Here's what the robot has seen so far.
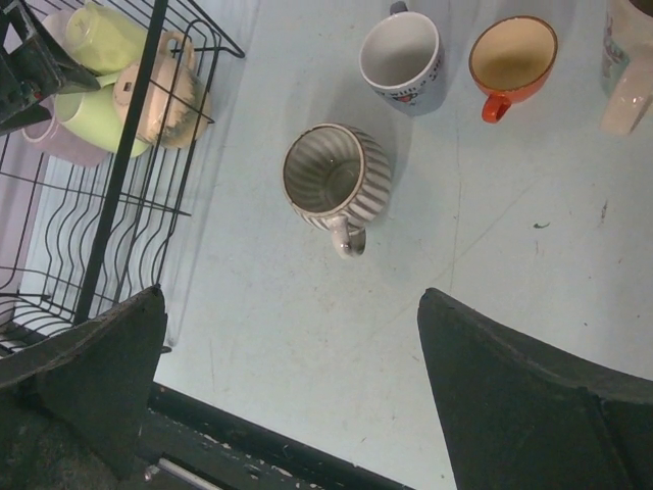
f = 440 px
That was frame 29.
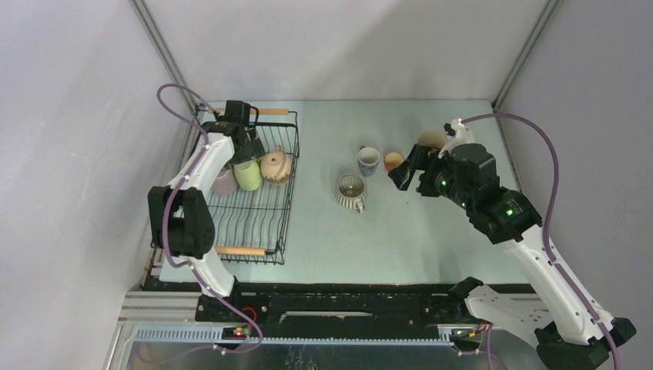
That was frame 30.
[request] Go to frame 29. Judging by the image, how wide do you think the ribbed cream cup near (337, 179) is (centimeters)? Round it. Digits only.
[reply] 11
